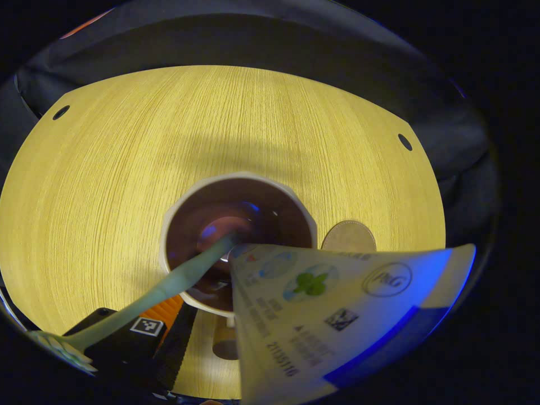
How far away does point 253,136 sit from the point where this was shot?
284 mm, roughly.
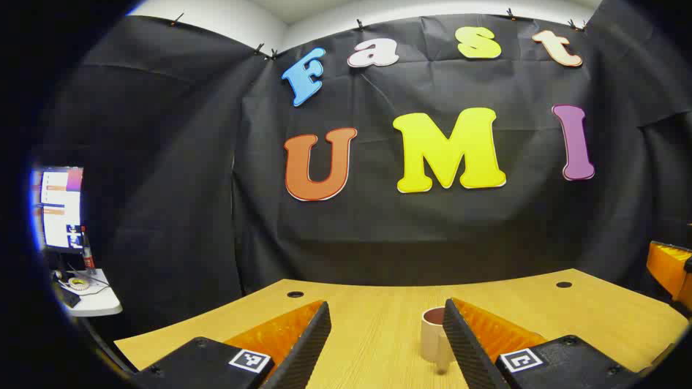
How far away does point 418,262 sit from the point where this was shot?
648 mm, roughly.
